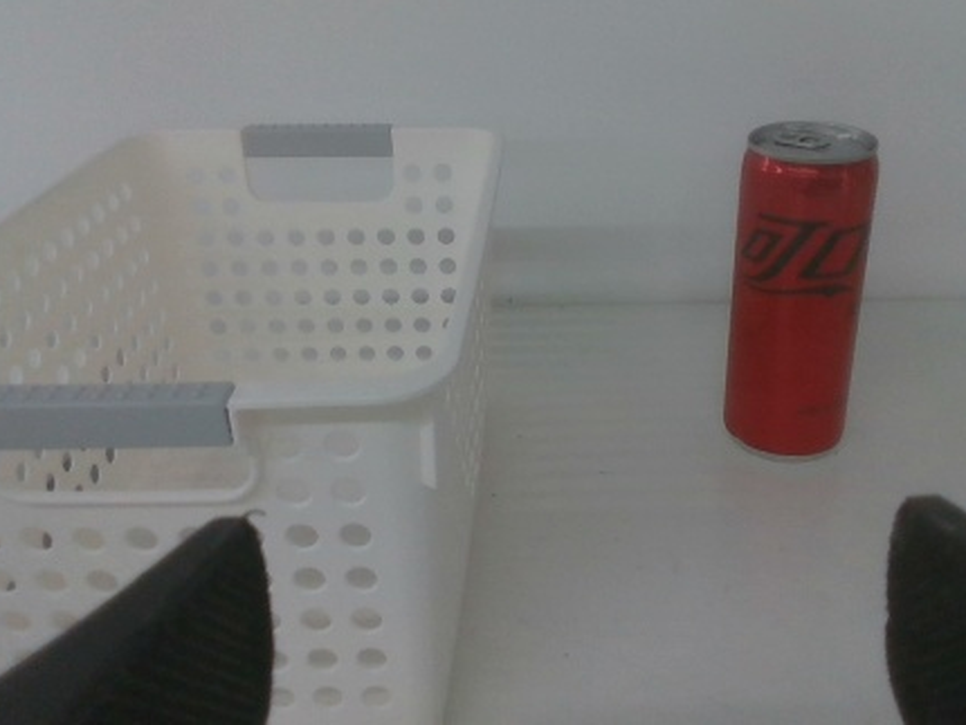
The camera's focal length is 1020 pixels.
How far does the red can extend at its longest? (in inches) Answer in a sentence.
The estimated length of the red can is 5.9 in.
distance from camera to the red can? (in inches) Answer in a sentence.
In camera coordinates, the red can has a depth of 15.8 in.
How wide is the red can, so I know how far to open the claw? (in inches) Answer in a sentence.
The span of the red can from edge to edge is 2.1 in.
